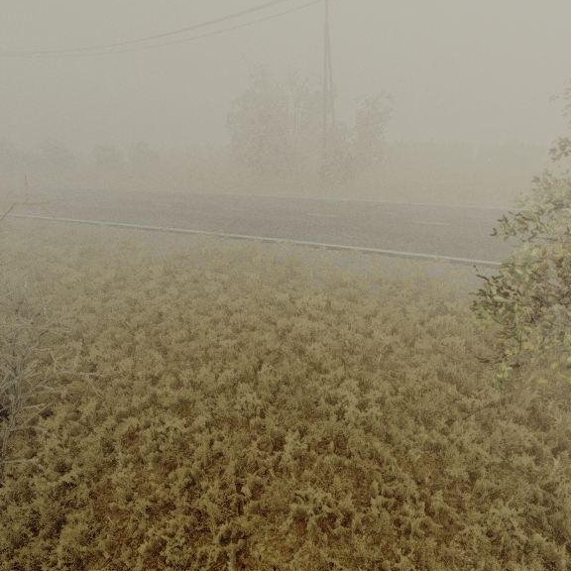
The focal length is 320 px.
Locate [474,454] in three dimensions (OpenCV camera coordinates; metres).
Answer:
(3.67, 3.29, 5.93)

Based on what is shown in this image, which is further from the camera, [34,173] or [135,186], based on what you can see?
[34,173]

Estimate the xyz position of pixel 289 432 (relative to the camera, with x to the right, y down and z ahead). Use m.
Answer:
(0.11, 3.22, 6.80)

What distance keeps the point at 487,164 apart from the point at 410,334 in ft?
86.0

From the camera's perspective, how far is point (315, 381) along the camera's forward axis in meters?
8.46

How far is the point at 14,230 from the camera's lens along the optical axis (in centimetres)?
2092

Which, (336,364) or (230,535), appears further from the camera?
(336,364)

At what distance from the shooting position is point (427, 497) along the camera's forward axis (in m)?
5.73

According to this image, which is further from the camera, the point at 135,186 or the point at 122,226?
the point at 135,186

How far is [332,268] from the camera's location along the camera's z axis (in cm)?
1352

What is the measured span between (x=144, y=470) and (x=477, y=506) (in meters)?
6.62

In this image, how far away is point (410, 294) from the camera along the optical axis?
1138 centimetres

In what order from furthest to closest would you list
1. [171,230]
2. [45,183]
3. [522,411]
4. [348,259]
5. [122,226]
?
[45,183] → [122,226] → [171,230] → [348,259] → [522,411]

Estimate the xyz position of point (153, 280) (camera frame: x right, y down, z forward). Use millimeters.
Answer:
(-5419, -198, 13216)

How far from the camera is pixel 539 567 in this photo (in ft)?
14.9

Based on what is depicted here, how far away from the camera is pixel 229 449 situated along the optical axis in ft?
21.7

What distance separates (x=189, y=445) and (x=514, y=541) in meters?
6.20

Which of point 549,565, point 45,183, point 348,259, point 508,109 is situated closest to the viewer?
point 549,565

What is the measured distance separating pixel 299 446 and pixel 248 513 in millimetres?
1720

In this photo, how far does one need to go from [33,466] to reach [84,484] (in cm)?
182

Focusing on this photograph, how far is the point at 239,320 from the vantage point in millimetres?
10433

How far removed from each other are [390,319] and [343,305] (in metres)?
1.64
